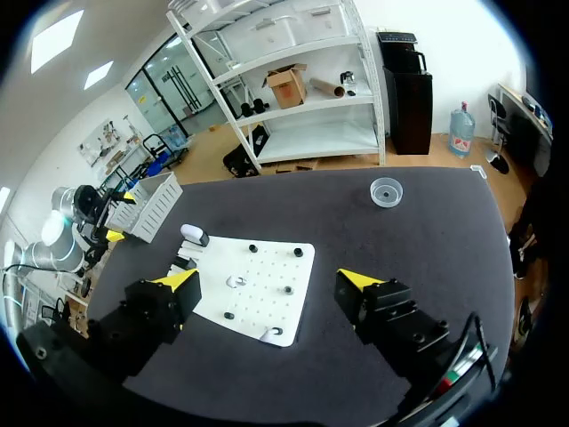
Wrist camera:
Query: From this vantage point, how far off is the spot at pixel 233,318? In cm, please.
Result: About 24.4 centimetres.
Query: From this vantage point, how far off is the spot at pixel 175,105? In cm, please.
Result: About 332.4 centimetres.
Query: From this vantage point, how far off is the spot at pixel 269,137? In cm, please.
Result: About 193.6 centimetres.
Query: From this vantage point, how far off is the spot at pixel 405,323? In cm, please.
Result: About 4.6 centimetres.
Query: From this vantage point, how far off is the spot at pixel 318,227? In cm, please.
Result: About 30.9 centimetres.
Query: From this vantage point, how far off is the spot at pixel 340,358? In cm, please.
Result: About 16.6 centimetres.
